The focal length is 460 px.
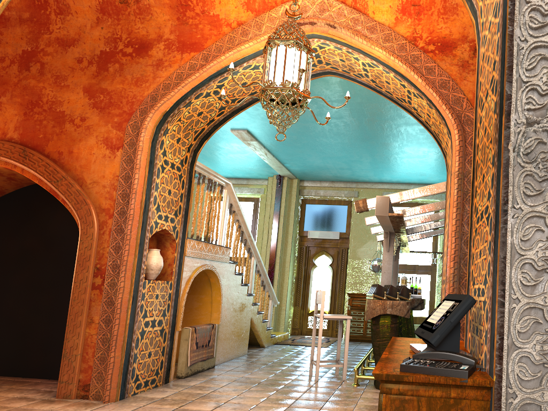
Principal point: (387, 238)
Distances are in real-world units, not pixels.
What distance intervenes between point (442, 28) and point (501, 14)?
350 cm

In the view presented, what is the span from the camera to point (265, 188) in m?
13.3

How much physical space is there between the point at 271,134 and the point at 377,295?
4784 mm

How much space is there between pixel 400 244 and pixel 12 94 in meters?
6.48

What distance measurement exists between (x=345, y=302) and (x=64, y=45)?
28.9 feet

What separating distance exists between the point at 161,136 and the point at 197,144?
2.54 feet

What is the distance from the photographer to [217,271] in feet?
24.2

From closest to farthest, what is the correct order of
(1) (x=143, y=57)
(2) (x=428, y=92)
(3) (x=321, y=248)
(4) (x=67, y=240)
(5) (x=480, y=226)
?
(5) (x=480, y=226), (2) (x=428, y=92), (1) (x=143, y=57), (4) (x=67, y=240), (3) (x=321, y=248)

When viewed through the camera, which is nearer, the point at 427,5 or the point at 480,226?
the point at 480,226

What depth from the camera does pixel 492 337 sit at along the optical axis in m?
1.82

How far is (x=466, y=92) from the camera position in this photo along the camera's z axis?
5.16m

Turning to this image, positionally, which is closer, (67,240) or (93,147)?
(93,147)

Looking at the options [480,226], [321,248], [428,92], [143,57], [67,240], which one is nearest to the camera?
[480,226]

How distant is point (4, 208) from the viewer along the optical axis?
6.30m

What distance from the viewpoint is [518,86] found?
173 cm

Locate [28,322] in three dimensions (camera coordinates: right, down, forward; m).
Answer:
(-4.71, 1.12, 6.07)

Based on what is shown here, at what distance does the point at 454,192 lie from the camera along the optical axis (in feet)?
16.3

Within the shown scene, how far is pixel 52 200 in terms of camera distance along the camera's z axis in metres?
6.26

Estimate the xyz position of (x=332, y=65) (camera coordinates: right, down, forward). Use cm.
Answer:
(-74, -235, 617)

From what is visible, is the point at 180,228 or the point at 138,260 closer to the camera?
the point at 138,260

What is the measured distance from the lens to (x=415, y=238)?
11059mm

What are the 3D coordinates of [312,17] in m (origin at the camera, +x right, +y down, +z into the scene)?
(-0.87, -2.57, 5.30)

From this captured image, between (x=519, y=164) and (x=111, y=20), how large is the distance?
5.95 m
